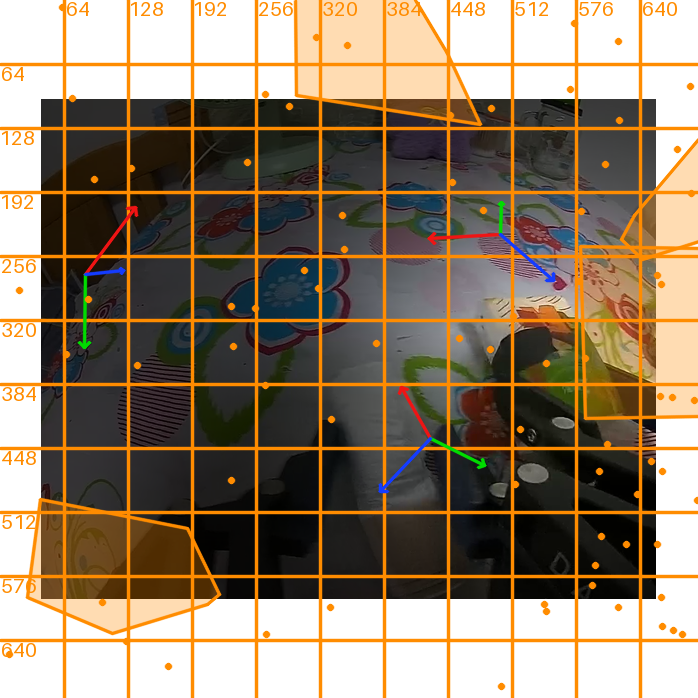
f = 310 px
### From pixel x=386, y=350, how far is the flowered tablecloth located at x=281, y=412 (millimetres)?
62 mm

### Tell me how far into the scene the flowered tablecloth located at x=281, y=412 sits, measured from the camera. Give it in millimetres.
140 mm

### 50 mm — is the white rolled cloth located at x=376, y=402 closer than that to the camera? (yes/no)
No

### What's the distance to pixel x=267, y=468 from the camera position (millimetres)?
123 mm

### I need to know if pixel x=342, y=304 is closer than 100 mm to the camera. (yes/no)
No

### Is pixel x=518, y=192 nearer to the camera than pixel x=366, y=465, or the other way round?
Pixel x=366, y=465

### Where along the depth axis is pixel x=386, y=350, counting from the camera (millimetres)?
159 mm

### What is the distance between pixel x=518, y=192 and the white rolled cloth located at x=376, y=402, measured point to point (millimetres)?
349 mm

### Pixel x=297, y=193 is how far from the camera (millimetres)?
302 mm

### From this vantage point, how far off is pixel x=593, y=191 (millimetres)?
360 mm

